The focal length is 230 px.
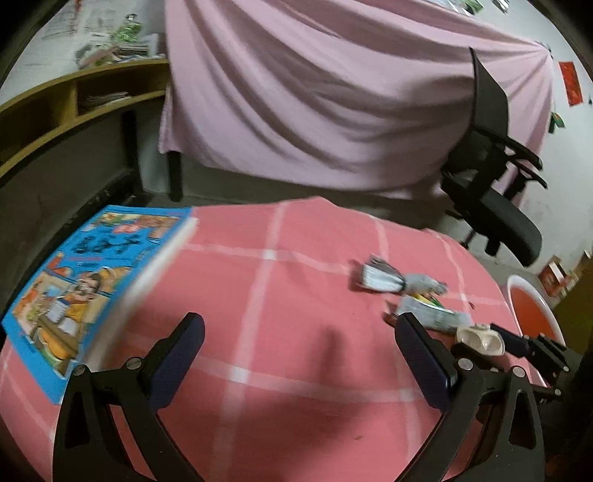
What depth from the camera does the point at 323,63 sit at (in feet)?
1.916

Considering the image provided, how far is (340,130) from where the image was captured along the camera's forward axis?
0.767 meters

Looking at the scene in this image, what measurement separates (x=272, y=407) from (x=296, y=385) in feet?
0.061

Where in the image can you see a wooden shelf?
(73, 96)

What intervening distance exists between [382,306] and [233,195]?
100.4 centimetres

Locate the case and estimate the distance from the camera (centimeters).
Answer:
(480, 339), 12.5 centimeters

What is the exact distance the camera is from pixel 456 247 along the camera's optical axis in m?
0.246

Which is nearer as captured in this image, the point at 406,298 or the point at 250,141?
the point at 406,298

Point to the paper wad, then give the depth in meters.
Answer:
(393,282), 0.173 meters

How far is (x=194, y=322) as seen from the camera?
0.317ft

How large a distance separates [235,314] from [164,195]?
3.966ft

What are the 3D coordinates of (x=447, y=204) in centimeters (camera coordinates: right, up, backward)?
(78.1, 23.6, -98.8)

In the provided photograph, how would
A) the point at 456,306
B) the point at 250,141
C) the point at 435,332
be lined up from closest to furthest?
the point at 435,332, the point at 456,306, the point at 250,141

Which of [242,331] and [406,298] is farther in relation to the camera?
[406,298]

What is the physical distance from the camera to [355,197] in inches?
40.15

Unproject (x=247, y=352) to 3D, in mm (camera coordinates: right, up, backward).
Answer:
(-28, -58, -118)

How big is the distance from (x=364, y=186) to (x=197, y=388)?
946 millimetres

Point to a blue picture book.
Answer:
(92, 282)

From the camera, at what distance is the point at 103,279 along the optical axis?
11.6cm

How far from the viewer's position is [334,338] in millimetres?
136

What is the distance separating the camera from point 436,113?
2.156 feet

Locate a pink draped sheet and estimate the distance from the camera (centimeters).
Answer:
[334, 93], 66.1 centimeters
